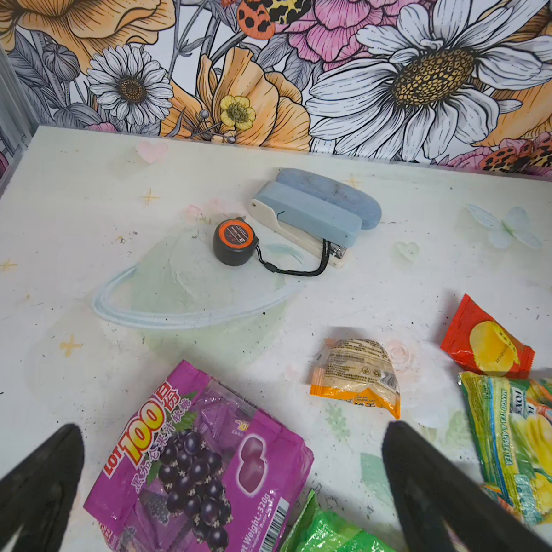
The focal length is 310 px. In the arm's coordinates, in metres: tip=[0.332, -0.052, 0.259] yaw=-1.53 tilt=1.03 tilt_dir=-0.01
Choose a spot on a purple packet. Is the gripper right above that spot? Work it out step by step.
Purple packet: pixel (201, 473)
Spot straight below the gripper: (213, 464)
Error right in the image ≈ -0.009 m
Error up in the image ≈ -0.006 m
Image right, in the arm's axes = (cos(yaw), sin(yaw)) = (cos(-1.53), sin(-1.53)) = (0.041, -0.999)
Image up, in the arm's axes = (-sin(yaw), cos(yaw)) = (0.999, 0.041)
Move = error right · image right + error up · image up = -0.009 · (0.041, -0.999) + (-0.006) · (0.999, 0.041) = (-0.006, 0.009) m
New position = tip + move = (0.332, -0.052) + (-0.006, 0.009) = (0.326, -0.043) m
Distance to move = √((-0.006)² + 0.009²) = 0.011 m
Lined up (within 0.02 m)? 0.011 < 0.02, so yes
